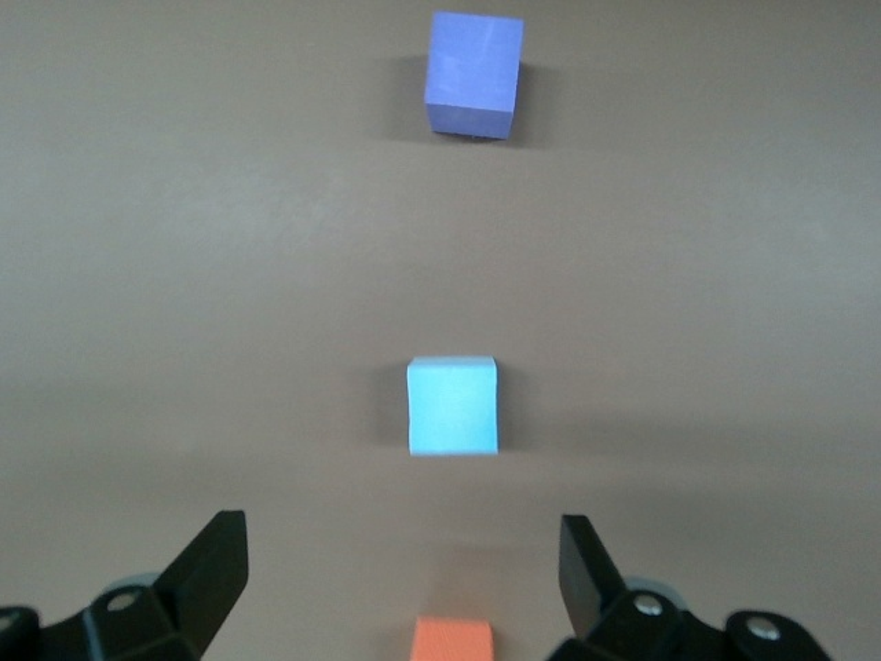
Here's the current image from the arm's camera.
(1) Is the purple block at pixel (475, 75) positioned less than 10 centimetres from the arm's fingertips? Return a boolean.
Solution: false
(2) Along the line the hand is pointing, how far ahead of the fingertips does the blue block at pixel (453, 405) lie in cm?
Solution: ~19.8 centimetres
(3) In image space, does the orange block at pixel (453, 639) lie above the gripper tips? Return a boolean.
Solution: false
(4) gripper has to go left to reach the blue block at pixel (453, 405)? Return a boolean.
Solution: false
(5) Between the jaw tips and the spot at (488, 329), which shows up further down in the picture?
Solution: the jaw tips
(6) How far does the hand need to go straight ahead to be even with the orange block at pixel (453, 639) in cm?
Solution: ~22.7 centimetres
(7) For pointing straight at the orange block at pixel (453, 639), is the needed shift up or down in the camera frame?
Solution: down
